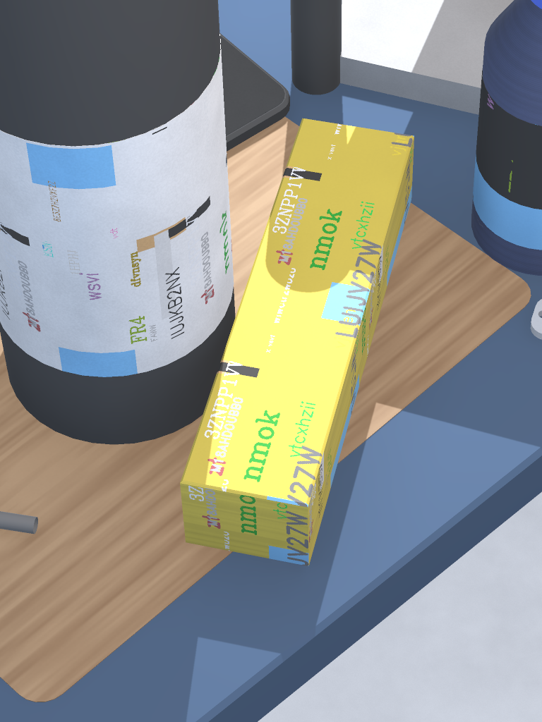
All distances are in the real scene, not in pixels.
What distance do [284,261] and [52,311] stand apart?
0.101 m

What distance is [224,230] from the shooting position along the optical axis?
731 mm

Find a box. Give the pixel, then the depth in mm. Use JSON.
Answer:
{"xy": [299, 345], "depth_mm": 753}

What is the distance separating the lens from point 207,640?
0.721 m

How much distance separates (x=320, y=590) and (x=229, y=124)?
22.5 centimetres

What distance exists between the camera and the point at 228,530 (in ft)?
2.403

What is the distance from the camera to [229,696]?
2.320ft

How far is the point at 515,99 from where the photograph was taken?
756 mm

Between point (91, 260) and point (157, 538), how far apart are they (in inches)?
4.38

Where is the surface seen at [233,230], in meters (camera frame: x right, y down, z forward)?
(-0.015, -0.052, 0.840)

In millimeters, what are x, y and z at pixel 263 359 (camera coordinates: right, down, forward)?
(-3, -1, 750)

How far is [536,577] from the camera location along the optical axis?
1708 mm

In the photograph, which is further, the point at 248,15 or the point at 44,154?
the point at 248,15

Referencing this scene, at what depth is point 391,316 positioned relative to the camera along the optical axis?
2.658 feet

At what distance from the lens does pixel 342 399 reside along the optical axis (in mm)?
748

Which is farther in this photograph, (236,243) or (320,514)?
(236,243)

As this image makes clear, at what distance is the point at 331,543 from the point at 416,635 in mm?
949

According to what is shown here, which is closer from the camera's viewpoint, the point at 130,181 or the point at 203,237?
the point at 130,181
